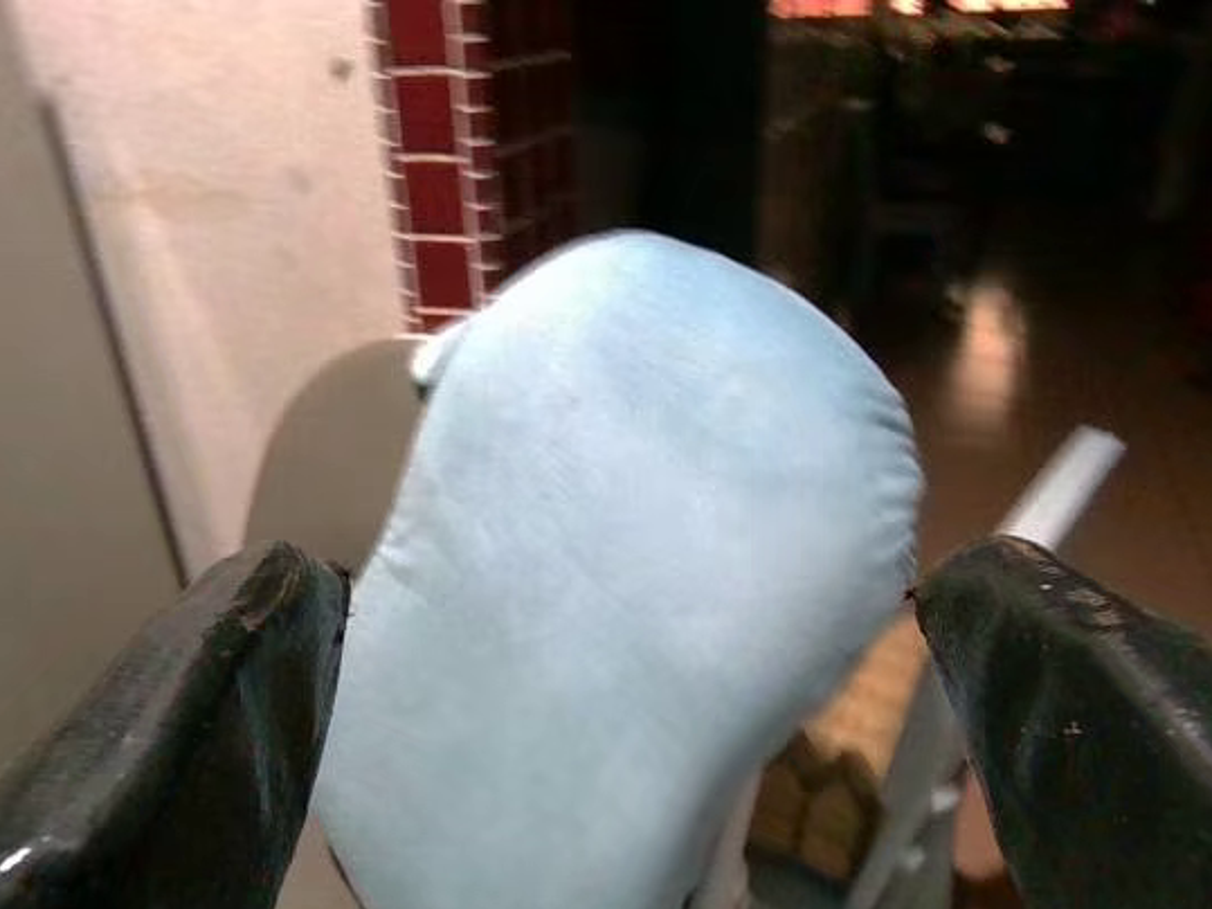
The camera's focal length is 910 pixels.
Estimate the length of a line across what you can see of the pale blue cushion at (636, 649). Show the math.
Physical span ≈ 27.8 cm
Edge pixels: (399, 494), (782, 746)
Span in the image = √((782 - 399)² + (746 - 494)²) = 458 px
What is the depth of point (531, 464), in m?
0.532
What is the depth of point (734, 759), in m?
0.495
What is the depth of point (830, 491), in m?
0.467
